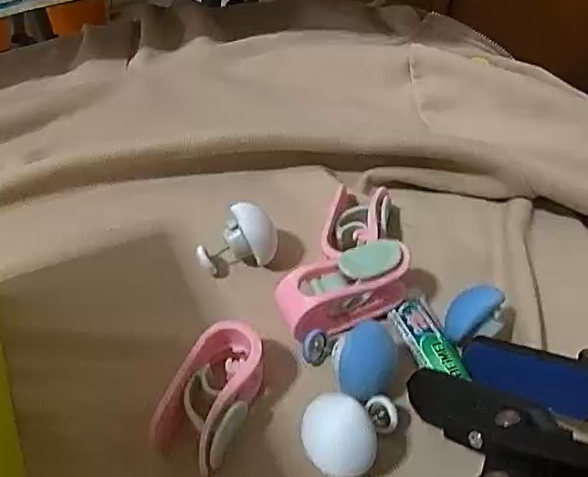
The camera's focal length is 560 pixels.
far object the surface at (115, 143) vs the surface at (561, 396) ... The surface at (115, 143).
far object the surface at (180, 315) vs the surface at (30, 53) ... The surface at (30, 53).
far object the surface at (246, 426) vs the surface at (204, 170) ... The surface at (204, 170).
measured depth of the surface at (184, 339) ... 19.4 cm.
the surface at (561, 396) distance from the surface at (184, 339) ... 12.9 cm.
